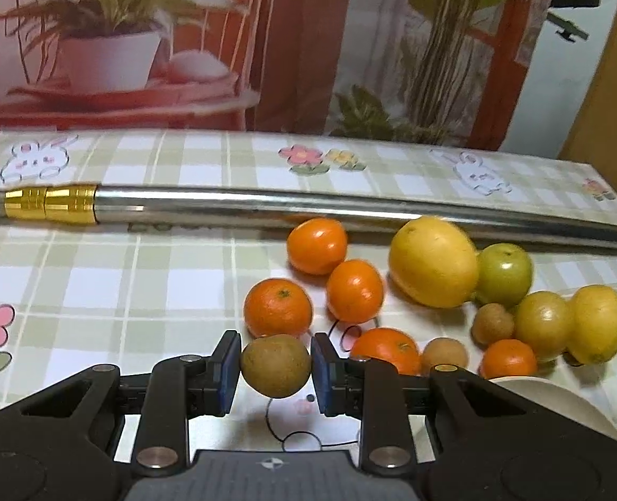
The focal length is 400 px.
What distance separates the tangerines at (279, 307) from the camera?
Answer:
19.6cm, roughly.
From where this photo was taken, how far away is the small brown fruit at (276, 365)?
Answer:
Roughly 12.9cm from the viewpoint.
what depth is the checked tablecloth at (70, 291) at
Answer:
Around 20.2cm.
